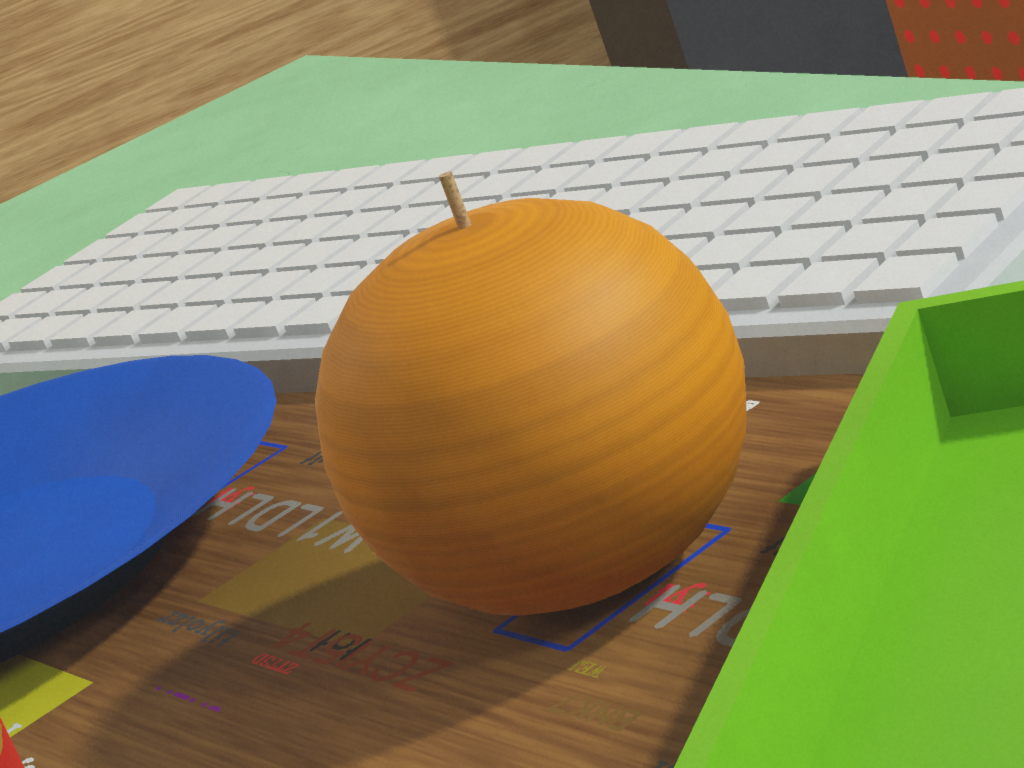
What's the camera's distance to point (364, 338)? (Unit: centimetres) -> About 41.4 cm.
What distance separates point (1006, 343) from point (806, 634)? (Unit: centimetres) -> About 9.9 cm.
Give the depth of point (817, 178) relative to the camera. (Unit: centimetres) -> About 56.8 cm.
